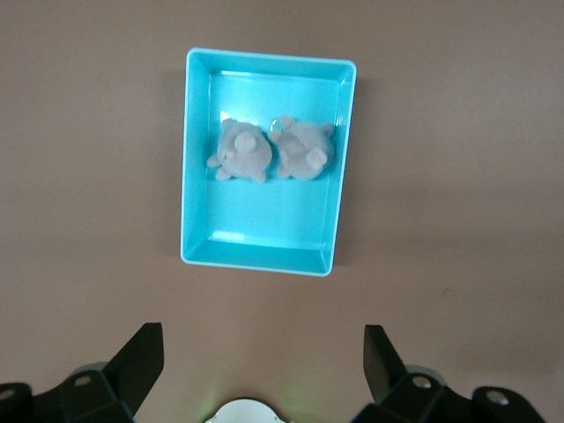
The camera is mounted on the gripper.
Q1. What's the 3D distance point (211, 142) to the container @ (199, 175)? A rough figure will do.
A1. About 7 cm, straight-line.

Q2. depth of the container @ (199, 175)
A rough figure will do.
A2. Somewhere near 58 cm.

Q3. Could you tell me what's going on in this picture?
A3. Two small grey plush toys lie in a bright blue rectangular tray on a plain brownish surface, with dark gripper parts at the bottom of the view.

Q4. Measure the straight-line distance from point (219, 124) to point (536, 390). A rough figure will do.
A4. Around 82 cm, point to point.

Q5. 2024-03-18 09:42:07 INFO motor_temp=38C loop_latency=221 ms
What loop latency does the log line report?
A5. 221 ms

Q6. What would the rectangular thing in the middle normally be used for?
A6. Holding or storing small items

Q7. Which has the larger depth value, point (536, 390) or point (219, 124)?
A7. Point (536, 390) is further.

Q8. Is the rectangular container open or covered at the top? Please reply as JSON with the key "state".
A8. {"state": "open"}

